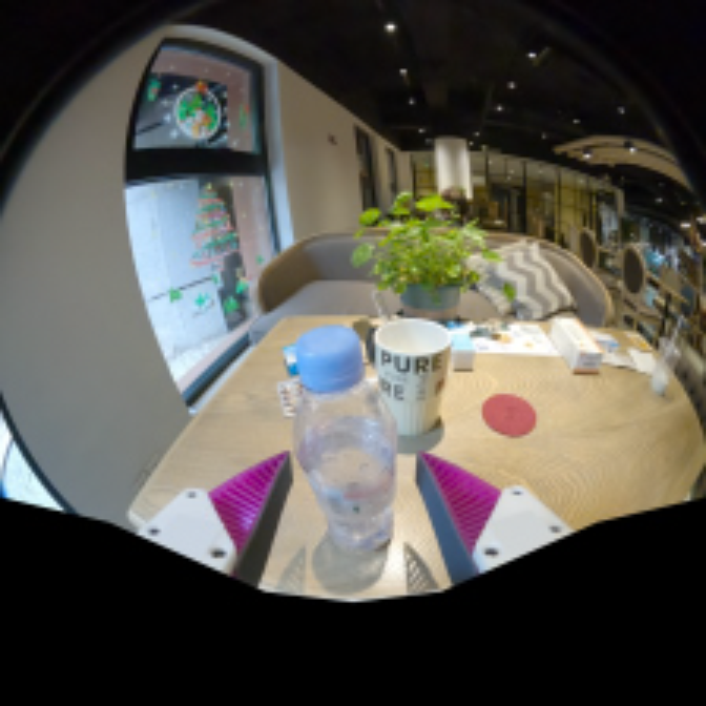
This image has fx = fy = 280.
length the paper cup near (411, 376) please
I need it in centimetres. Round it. 15 cm
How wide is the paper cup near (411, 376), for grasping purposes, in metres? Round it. 0.08 m
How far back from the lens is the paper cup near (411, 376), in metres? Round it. 0.29 m
